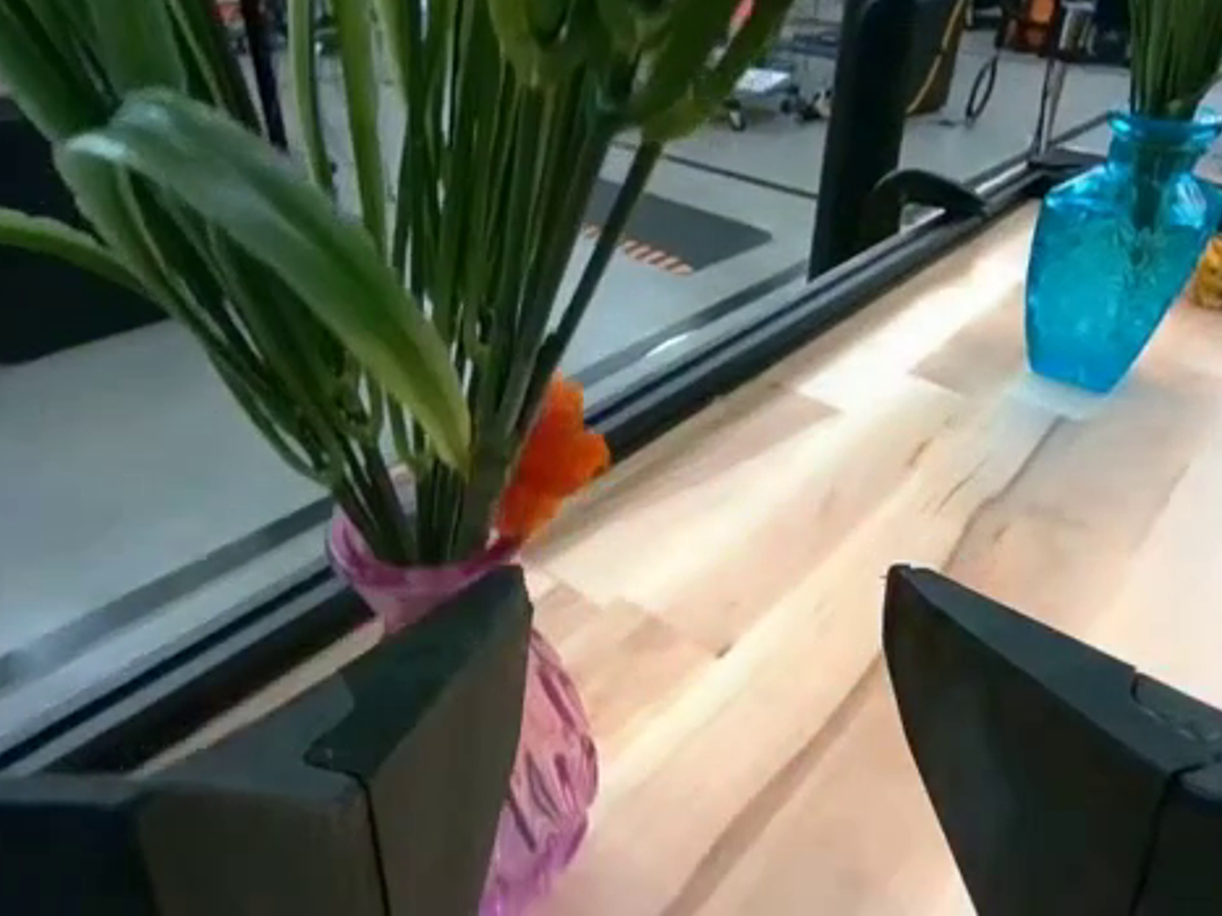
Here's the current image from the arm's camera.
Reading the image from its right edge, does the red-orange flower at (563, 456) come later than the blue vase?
Yes.
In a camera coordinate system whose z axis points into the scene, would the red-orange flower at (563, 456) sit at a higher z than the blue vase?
No.
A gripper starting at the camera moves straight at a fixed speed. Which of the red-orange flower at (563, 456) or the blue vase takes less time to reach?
The red-orange flower.
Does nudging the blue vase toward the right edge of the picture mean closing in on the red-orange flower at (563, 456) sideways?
No.
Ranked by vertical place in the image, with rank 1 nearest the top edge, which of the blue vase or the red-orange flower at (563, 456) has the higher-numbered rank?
The red-orange flower.
